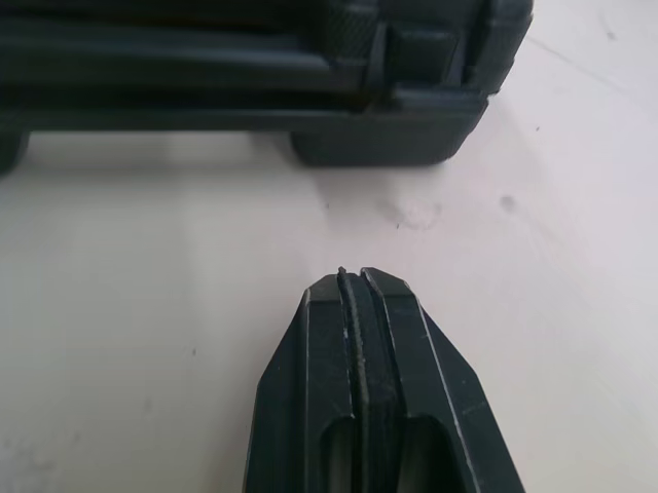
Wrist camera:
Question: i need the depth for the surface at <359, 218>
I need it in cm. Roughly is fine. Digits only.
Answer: 13

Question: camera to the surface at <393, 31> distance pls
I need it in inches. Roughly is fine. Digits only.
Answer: 4

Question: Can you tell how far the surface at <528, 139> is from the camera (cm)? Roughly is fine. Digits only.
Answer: 16

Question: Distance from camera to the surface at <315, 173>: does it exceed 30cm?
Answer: No.

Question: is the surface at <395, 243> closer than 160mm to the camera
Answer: Yes.

